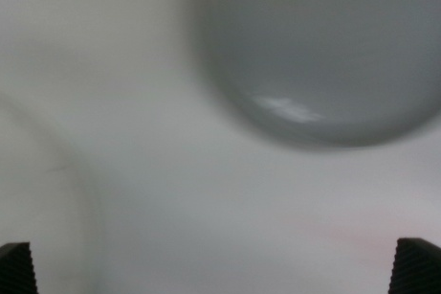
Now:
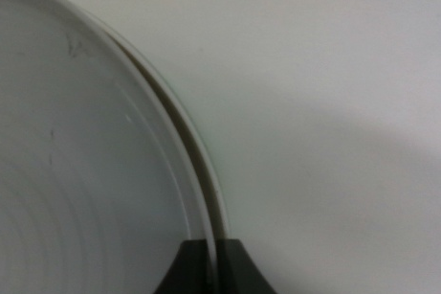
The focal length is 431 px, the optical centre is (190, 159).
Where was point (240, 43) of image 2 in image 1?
[124, 127]
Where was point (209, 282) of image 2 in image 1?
on the gripper
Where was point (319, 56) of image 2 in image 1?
[169, 140]
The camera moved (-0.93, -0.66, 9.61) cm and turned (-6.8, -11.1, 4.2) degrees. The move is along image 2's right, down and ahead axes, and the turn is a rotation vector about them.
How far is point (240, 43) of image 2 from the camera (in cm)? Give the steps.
Match in image 1: (124, 127)
Lens distortion: small
Without the rotation = (124, 127) rotated by (6.8, 11.1, -4.2) degrees = (204, 77)
Shift in x = 204 − 240 = -36 px
Pixels from centre = 204 − 190 = 14 px
Depth = (focal length × move right − pixels from centre × move ahead) / shift = (431 × (-0.93) − 14 × 9.61) / (-36) = (-400.83 − 134.54) / (-36) = -535.37 / (-36) = 14.9 cm
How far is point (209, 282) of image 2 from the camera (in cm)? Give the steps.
Match in image 1: it moves with the camera, so can't triangulate
Depth by eye ≈ 11.0 cm
